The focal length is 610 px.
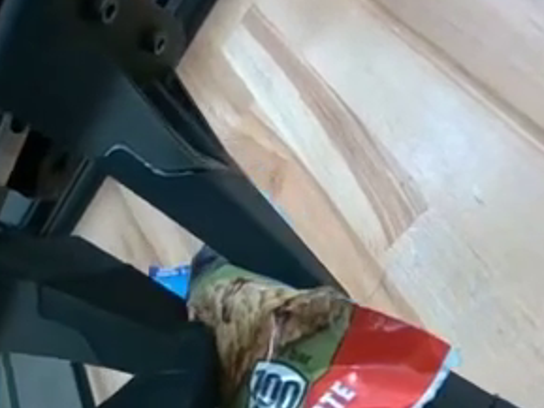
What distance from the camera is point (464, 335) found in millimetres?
286

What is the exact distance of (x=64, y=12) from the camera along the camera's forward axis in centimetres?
10.4

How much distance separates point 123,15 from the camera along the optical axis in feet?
0.389

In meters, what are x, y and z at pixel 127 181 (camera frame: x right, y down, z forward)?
(-0.027, -0.004, 0.112)

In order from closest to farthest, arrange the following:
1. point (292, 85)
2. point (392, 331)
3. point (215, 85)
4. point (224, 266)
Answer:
point (392, 331) → point (224, 266) → point (292, 85) → point (215, 85)

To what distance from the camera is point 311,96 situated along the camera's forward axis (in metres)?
0.401

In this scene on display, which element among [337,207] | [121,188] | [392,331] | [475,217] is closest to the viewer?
[392,331]

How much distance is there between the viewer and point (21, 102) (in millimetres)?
106

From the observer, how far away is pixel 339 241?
354 mm

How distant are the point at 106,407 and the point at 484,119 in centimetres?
27.5

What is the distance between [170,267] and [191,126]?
344 millimetres

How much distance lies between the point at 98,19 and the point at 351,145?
0.267m

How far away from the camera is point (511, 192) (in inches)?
11.36

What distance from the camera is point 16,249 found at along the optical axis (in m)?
0.125

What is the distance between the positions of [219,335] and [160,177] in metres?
0.032

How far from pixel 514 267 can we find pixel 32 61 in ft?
0.768

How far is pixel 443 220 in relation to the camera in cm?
30.9

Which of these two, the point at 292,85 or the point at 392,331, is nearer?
the point at 392,331

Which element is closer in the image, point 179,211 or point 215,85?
point 179,211

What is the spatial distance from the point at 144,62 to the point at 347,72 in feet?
0.879

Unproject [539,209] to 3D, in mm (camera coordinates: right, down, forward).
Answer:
(117, 3, 277)

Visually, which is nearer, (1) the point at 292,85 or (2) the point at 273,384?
(2) the point at 273,384

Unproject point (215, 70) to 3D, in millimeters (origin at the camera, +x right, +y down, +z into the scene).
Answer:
(-45, -104, 489)
